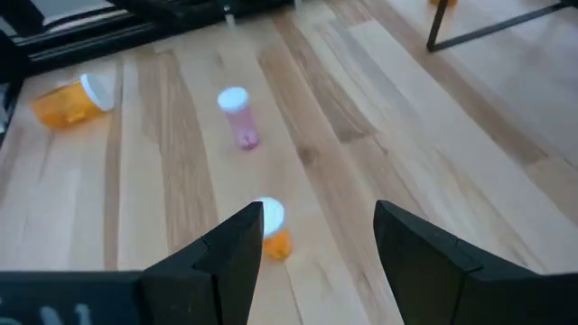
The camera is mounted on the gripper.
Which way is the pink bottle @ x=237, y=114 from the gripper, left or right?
left
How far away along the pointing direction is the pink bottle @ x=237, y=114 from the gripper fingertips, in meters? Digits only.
0.158
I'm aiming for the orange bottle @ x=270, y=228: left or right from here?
left
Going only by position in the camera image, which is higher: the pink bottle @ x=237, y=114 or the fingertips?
The pink bottle @ x=237, y=114.
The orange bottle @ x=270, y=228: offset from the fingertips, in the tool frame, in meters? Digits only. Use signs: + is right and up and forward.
[-0.025, -0.046, 0.060]
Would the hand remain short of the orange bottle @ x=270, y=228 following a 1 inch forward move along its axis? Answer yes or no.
Yes.
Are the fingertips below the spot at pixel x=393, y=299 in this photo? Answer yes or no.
No.
